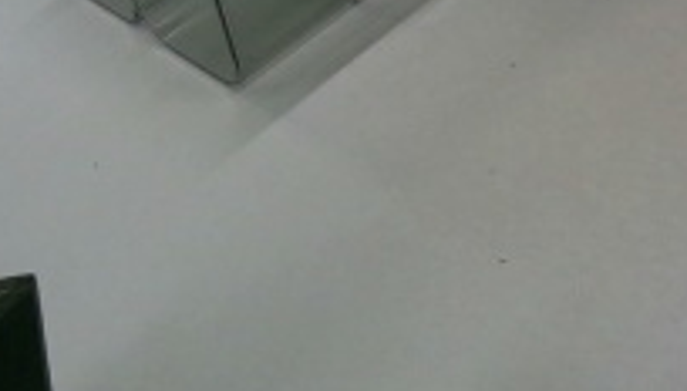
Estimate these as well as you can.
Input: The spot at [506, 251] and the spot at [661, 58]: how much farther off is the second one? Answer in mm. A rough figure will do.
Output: 40 millimetres
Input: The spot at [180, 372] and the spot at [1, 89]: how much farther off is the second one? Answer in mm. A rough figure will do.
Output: 88 millimetres
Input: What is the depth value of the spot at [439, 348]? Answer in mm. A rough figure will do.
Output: 183 millimetres
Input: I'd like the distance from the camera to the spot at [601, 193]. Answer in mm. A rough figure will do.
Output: 208 millimetres
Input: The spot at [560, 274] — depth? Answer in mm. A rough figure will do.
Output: 192 millimetres
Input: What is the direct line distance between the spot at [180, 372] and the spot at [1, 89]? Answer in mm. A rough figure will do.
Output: 150 millimetres
